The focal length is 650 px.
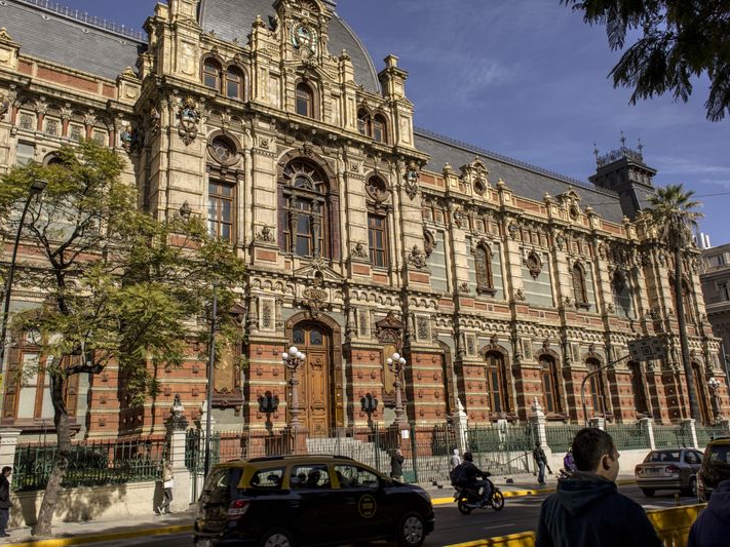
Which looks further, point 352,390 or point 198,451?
point 352,390

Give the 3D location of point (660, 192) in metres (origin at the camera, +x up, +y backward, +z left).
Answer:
(5.69, -45.79, -20.74)

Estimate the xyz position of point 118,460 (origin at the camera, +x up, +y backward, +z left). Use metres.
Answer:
(-5.84, -20.47, 7.70)

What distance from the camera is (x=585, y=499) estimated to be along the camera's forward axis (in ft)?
12.6

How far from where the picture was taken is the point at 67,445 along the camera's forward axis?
17.1m

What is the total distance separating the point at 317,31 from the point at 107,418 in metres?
21.3

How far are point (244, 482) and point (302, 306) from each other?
17338 mm

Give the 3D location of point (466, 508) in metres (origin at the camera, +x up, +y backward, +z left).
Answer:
(-6.56, -18.25, -2.84)

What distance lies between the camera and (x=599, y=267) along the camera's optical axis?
46403 mm

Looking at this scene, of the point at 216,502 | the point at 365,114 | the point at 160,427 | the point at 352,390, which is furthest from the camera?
the point at 365,114

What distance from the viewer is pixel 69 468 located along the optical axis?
19.6 m

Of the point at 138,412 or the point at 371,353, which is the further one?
the point at 371,353

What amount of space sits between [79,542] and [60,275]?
23.0ft

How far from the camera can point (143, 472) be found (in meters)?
20.4

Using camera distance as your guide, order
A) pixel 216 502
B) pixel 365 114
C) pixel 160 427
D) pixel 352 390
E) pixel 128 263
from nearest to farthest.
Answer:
1. pixel 216 502
2. pixel 128 263
3. pixel 160 427
4. pixel 352 390
5. pixel 365 114

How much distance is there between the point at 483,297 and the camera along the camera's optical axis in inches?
1544

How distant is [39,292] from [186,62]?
451 inches

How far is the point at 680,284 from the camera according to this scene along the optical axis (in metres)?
43.6

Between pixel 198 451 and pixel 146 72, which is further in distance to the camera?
pixel 146 72

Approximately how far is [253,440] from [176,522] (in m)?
6.93

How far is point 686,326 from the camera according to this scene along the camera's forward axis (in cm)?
5006

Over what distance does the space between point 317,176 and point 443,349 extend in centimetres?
1167

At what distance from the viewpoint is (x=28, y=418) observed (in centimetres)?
2371
